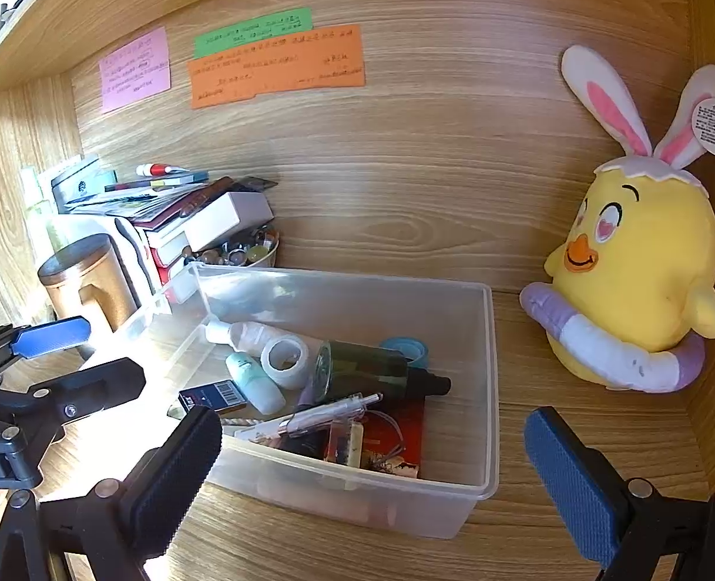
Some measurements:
10 centimetres — is point (577, 229) closer than that to the camera? Answer yes or no.
=> No
Point (568, 255) is how far from the camera? Give it in centimetres. Round it. Write numbers in words.
=> Twenty-four centimetres
depth check: point (619, 241) vs point (499, 131), which is farther
=> Point (499, 131)
How far from point (565, 265) is point (238, 413)? Give it in centimetres. Round it. Write numbers in words.
=> Twenty-seven centimetres
What's the camera depth reading for point (565, 265)? Give it in centimetres. Round it. Write numbers in words.
=> Twenty-four centimetres
Which object has the greater depth, point (238, 413) or point (173, 574)?
=> Point (238, 413)
From point (577, 229), how far is point (568, 255)? Give it in centimetres. Round it. Write numbers in words.
=> Two centimetres
